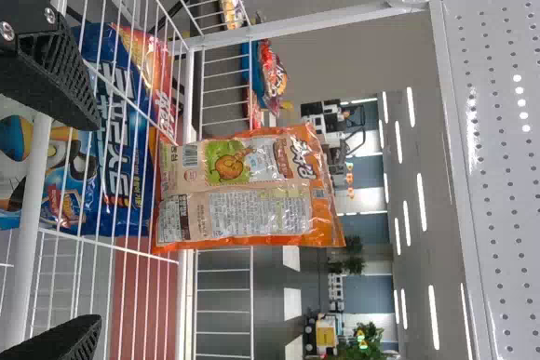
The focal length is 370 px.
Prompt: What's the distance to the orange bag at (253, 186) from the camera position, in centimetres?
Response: approximately 42.3 cm

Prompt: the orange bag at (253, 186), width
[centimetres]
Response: approximately 14.4 cm

